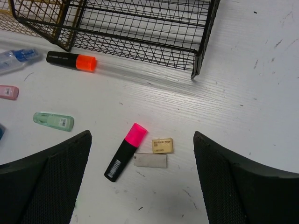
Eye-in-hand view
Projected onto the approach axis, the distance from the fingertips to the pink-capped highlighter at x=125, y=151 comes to 6 centimeters.
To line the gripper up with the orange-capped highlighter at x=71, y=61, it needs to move 14 centimeters to the left.
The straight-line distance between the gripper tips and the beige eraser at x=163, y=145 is 15 centimeters.
